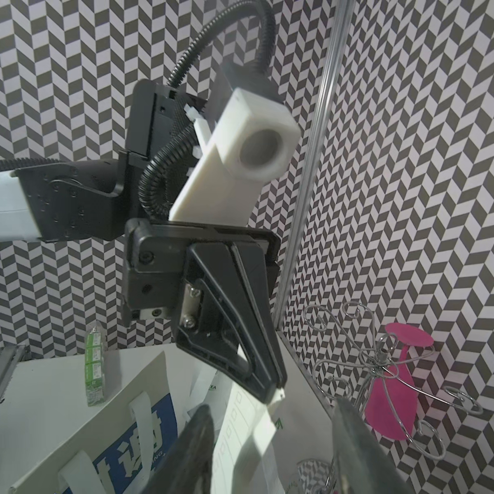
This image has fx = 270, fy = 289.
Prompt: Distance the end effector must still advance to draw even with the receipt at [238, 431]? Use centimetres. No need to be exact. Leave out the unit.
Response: 3

